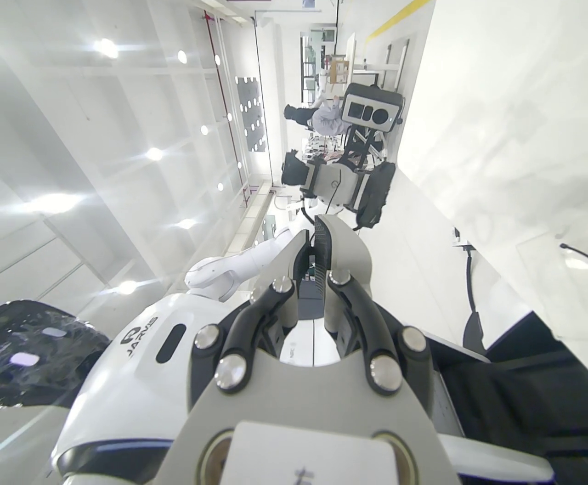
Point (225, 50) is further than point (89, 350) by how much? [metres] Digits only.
5.55
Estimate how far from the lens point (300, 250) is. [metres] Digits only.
0.11
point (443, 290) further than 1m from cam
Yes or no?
Yes
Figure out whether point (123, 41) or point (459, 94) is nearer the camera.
point (459, 94)
